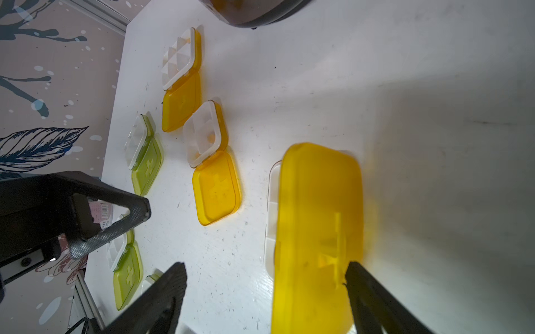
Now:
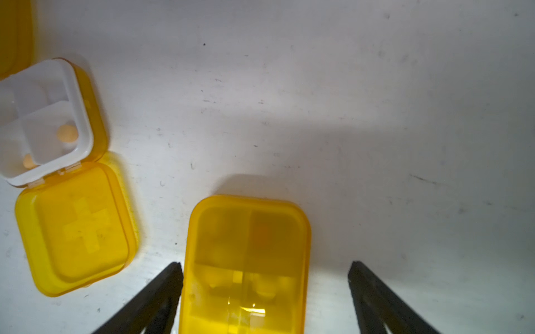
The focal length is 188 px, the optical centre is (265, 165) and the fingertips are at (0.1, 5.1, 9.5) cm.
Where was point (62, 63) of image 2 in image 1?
[210, 102]
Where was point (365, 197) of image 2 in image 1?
[412, 151]
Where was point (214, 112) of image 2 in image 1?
[282, 108]
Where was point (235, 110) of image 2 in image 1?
[295, 102]
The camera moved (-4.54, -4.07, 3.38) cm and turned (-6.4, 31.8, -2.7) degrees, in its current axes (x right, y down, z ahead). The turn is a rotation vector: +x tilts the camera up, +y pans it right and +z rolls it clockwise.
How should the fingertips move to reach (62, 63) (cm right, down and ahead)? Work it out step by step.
In image 1: (210, 102)
Lens distortion: small
Corrected for the turn = (210, 102) rotated by (6.4, -31.8, 2.7) degrees = (52, 35)
Disparity in y = 35 - 63 = -28 px
Pixels from centre = 35 - 165 = -130 px
Depth = (focal length * move down - pixels from centre * move ahead) / disparity = (188 * (-4.07) - (-130) * 3.38) / (-28) = (-765.16 - (-439.4)) / (-28) = -325.76 / (-28) = 11.6 cm
Right of the camera ~ -12.6 cm
Down from the camera ~ -5.9 cm
From the fingertips = (right, down, depth) - fingertips = (-12.6, -5.9, 11.6) - (0.1, 5.1, 9.5) = (-12.7, -11.0, 2.1) cm
If I closed now, would that point be between the fingertips? no
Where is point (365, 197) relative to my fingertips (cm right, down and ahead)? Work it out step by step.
In image 1: (412, 151)
Lens distortion: small
Corrected for the turn = (412, 151) rotated by (6.4, -31.8, 2.7) degrees = (287, 138)
Disparity in x = 287 - 365 = -78 px
Pixels from centre = 287 - 265 = 22 px
Depth = (focal length * move right - pixels from centre * move ahead) / disparity = (188 * (-4.54) - 22 * 3.38) / (-78) = (-853.52 - 74.36) / (-78) = -927.88 / (-78) = 11.9 cm
Right of the camera = (x - centre x) * depth / focal length = (365 - 265) * 11.9 / 188 = 6.3 cm
Down from the camera = (y - centre y) * depth / focal length = (197 - 165) * 11.9 / 188 = 2.0 cm
From the fingertips = (right, down, depth) - fingertips = (6.3, 2.0, 11.9) - (0.1, 5.1, 9.5) = (6.2, -3.1, 2.4) cm
If I closed now, would that point be between the fingertips? no
